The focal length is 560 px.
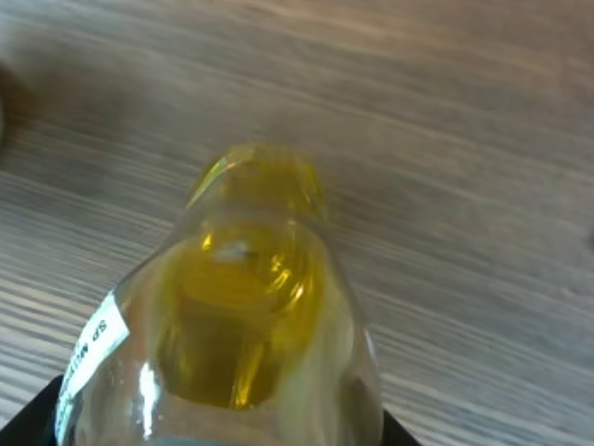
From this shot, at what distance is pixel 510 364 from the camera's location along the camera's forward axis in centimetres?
22.9

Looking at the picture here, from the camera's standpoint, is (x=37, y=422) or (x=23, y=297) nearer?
(x=37, y=422)

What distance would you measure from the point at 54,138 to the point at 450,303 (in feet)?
0.562

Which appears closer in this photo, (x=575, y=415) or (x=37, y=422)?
(x=37, y=422)

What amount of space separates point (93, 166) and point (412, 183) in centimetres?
12.6

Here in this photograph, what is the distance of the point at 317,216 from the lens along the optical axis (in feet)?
0.706

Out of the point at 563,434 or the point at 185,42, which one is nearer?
the point at 185,42

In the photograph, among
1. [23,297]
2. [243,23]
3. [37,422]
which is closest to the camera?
[37,422]

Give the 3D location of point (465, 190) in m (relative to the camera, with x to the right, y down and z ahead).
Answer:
(0.061, -0.012, 0.219)

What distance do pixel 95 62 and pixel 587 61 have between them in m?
0.182

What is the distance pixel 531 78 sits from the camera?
0.211 metres

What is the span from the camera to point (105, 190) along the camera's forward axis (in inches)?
8.75

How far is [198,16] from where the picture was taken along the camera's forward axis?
8.27 inches

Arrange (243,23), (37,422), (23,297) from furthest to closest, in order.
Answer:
(23,297) > (243,23) > (37,422)

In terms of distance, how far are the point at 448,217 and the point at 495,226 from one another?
0.055 ft

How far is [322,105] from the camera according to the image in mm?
215

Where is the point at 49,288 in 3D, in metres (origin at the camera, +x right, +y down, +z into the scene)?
(-0.108, 0.029, 0.231)

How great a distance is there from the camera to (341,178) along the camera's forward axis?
21.9 centimetres

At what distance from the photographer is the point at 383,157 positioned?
0.217 meters

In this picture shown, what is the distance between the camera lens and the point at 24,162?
0.222 m

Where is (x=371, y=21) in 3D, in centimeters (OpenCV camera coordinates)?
(2.7, -7.4, 20.9)

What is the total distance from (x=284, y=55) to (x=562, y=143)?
10.4cm

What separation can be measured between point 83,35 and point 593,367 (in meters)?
0.234
